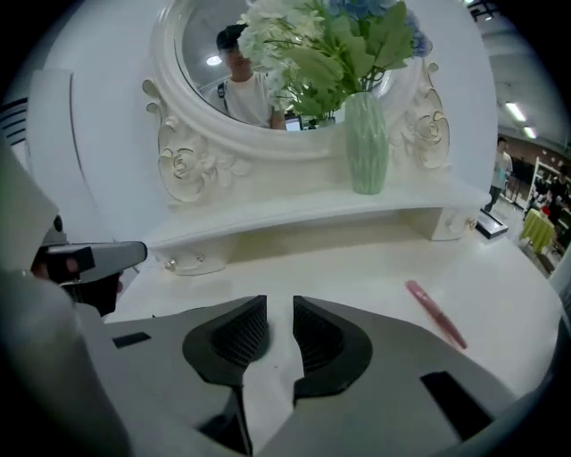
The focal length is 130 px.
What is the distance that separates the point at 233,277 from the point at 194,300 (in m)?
0.073

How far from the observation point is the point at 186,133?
0.190m

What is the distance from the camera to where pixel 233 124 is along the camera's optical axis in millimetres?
181

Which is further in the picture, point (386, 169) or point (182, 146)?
point (182, 146)

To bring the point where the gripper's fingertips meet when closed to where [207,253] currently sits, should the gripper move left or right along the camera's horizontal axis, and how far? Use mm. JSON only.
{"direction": "left", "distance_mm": 116}

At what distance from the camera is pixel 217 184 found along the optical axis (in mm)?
250

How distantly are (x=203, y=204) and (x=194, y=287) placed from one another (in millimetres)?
174

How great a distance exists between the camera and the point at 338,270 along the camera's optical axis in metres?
0.181

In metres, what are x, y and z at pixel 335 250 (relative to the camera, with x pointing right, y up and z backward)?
(0.086, -0.032, -0.216)

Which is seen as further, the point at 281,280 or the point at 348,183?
the point at 348,183

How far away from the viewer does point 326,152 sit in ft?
0.663

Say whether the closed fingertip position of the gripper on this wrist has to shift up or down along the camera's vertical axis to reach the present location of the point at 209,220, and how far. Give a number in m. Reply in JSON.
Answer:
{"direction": "up", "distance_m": 0.069}

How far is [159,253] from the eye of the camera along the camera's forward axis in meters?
0.198

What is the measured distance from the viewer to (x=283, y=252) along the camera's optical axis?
0.781 ft

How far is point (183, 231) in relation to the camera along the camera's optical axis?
179 mm

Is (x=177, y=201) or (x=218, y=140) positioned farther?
(x=177, y=201)

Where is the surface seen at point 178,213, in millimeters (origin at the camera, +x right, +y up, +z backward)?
(-255, 42, -280)

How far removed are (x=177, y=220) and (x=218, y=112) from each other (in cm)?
21.8

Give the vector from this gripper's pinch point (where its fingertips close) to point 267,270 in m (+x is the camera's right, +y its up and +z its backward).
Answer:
(-0.019, -0.010, -0.101)

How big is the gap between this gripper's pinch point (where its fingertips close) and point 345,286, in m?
0.103

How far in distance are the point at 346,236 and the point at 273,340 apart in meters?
0.204

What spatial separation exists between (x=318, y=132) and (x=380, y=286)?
0.242 metres

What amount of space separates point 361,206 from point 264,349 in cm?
19.3

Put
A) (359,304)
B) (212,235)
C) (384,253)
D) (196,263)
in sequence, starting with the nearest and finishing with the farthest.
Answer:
1. (359,304)
2. (212,235)
3. (384,253)
4. (196,263)

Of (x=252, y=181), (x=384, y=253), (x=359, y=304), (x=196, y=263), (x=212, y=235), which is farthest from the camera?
(x=252, y=181)

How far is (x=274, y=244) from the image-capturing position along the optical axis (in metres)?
0.263

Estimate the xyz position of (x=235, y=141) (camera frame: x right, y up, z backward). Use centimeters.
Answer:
(-8.2, 15.2, -19.6)
